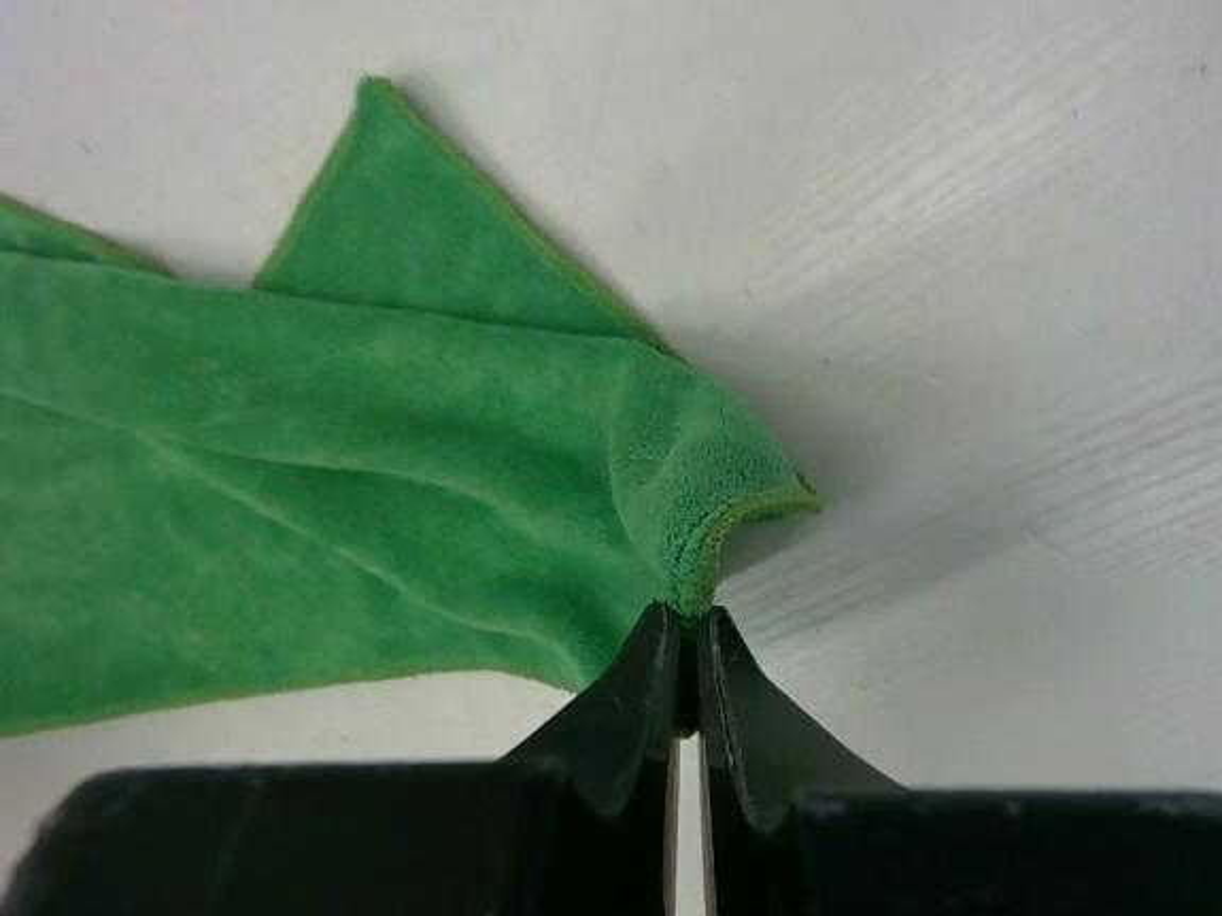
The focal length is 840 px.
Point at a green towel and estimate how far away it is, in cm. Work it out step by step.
Position in the image: (417, 455)
Edge pixels: (365, 81), (412, 672)
Span in pixels = sqrt((412 - 365)**2 + (672 - 81)**2) = 593 px
Real span ~ 18.2 cm
Depth = focal length * real span / span in pixels = 840 * 18.2 / 593 = 25.8 cm
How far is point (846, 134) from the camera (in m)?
0.201
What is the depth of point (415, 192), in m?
0.239
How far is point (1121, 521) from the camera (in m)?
0.204
